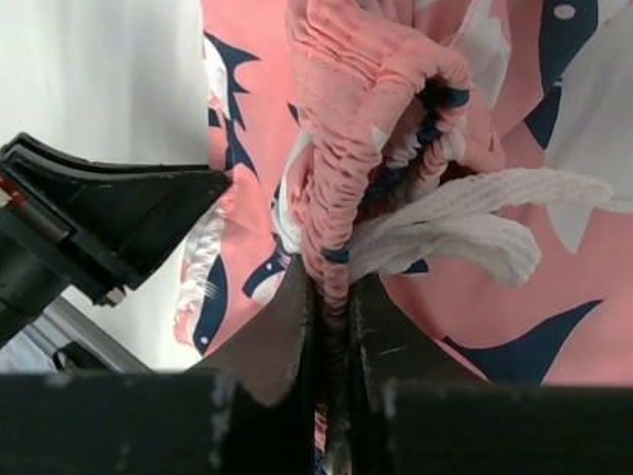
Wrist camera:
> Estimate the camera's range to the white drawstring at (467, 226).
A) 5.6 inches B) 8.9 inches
A
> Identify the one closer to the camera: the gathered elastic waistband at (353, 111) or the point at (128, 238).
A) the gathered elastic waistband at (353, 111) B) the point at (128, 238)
A
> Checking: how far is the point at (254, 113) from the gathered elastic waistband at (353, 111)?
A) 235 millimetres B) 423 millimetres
A
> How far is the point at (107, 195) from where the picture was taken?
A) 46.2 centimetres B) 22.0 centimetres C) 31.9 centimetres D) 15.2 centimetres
C
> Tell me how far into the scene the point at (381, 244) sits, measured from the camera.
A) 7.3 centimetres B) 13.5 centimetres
B
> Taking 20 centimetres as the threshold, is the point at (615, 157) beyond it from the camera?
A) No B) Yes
B
